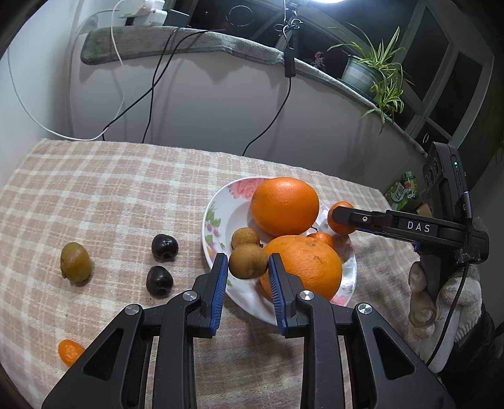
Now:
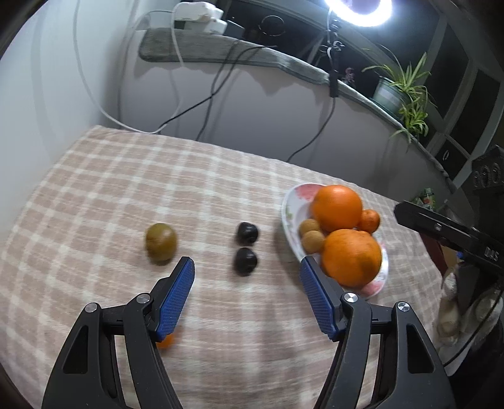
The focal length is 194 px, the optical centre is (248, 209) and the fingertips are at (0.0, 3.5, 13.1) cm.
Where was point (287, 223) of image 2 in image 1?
[208, 233]
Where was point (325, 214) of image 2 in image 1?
[265, 215]
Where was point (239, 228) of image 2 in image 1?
[154, 241]
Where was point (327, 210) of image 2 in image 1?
[267, 211]
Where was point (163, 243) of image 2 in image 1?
[73, 264]
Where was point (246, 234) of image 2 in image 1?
[160, 249]
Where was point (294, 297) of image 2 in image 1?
[224, 323]
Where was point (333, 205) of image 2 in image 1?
[275, 204]
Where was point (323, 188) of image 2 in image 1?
[265, 183]
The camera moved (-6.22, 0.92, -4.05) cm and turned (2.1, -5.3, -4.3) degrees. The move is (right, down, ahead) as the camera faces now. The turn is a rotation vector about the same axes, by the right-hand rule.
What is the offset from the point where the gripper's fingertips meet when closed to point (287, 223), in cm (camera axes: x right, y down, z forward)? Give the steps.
Same point in image 1: (208, 233)
Lens distortion: small
Corrected for the turn = (208, 233) rotated by (-2.1, 5.3, 4.3) degrees = (224, 237)
Shift in x = 224 - 287 = -63 px
Pixels from centre = 224 - 248 = -24 px
Depth = (focal length * move right - pixels from centre * move ahead) / shift = (194 * (-6.22) - (-24) * (-4.05)) / (-63) = (-1206.68 - 97.2) / (-63) = -1303.88 / (-63) = 20.7 cm
Right of the camera = (x - centre x) * depth / focal length = (287 - 248) * 20.7 / 194 = 4.2 cm
Down from the camera = (y - centre y) * depth / focal length = (223 - 209) * 20.7 / 194 = 1.5 cm
Offset = (right, down, depth) - fingertips = (4.2, 1.5, 20.7) - (0.0, 3.5, 13.1) = (4.2, -2.0, 7.6) cm
Between the fingers? no
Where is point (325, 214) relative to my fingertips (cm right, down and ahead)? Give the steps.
Same point in image 1: (265, 215)
Lens distortion: too large to triangulate
Estimated depth: about 22.6 cm
Right of the camera: about 9.5 cm
Down from the camera: about 0.6 cm
Offset = (right, down, depth) - fingertips = (9.5, 0.6, 22.6) - (0.0, 3.5, 13.1) = (9.5, -2.9, 9.5) cm
Between the fingers? no
